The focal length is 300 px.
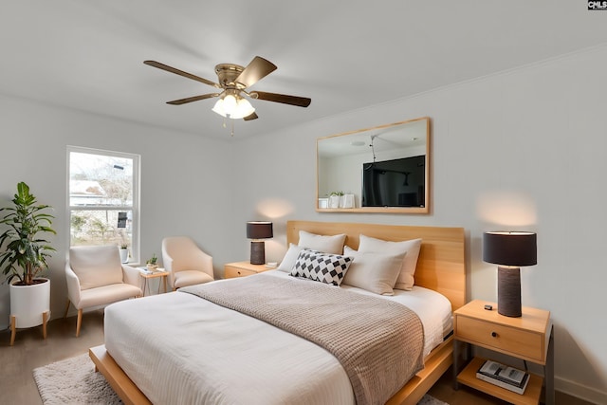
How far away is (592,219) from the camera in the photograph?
217 cm

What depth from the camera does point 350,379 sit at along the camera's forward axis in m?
1.51

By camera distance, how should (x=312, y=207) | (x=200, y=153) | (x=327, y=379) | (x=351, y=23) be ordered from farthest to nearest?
(x=200, y=153) > (x=312, y=207) > (x=351, y=23) > (x=327, y=379)

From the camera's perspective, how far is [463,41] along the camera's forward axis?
2.06 meters

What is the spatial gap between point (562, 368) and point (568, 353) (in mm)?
128

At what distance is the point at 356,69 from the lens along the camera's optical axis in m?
2.49

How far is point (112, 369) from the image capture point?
2.09 m

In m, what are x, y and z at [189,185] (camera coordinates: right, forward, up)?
(-1.75, 4.68, 0.26)

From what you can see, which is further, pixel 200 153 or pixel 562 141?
pixel 200 153

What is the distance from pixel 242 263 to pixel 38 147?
2.69m

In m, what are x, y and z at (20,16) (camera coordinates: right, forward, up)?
(-1.69, 1.82, 1.11)

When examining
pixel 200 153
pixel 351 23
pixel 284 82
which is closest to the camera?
pixel 351 23

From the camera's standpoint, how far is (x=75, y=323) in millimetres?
3400

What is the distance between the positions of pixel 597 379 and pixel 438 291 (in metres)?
1.14

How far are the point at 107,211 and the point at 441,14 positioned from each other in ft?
13.8

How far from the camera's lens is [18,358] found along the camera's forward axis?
264 cm

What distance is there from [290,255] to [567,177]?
256 cm

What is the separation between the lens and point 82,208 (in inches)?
148

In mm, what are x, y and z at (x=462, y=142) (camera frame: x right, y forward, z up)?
(1453, 2787, 546)

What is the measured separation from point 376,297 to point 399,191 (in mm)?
1206

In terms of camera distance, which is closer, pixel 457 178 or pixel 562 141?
pixel 562 141

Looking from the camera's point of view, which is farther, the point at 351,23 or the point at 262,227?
the point at 262,227

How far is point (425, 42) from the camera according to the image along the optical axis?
81.8 inches
